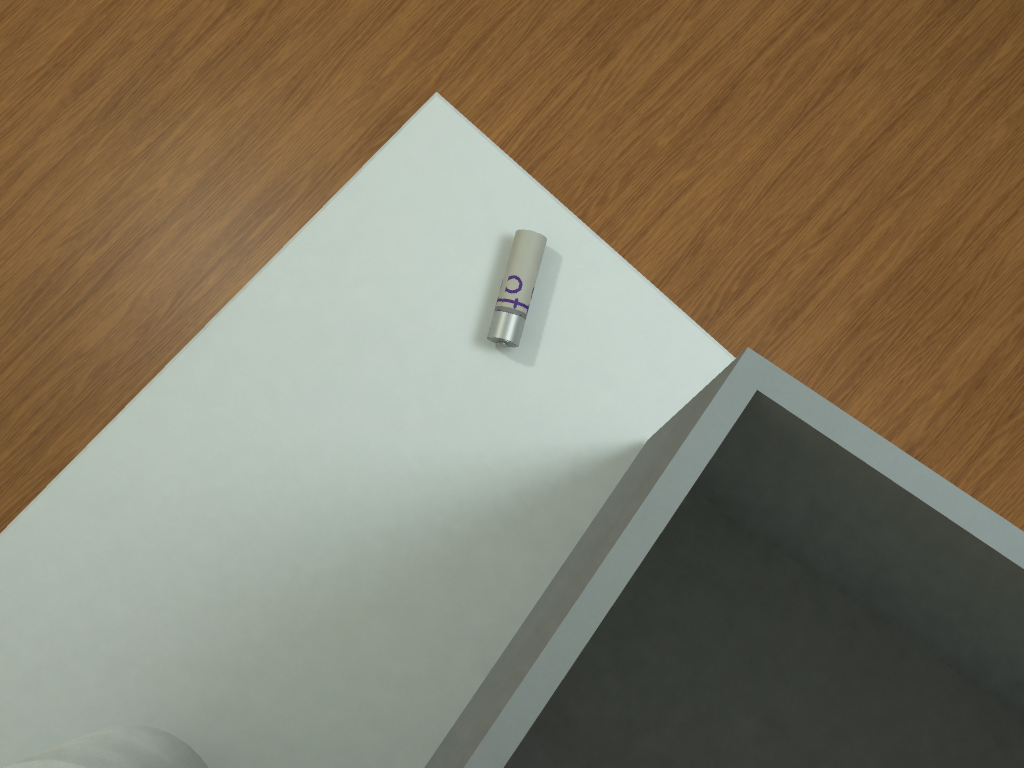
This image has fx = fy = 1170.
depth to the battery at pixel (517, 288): 20 inches
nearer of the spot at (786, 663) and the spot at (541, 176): The spot at (786, 663)
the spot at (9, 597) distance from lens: 20 inches
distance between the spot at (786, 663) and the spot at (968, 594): 6 inches
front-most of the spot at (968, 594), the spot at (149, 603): The spot at (968, 594)
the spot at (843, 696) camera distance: 19 inches
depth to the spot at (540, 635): 13 inches
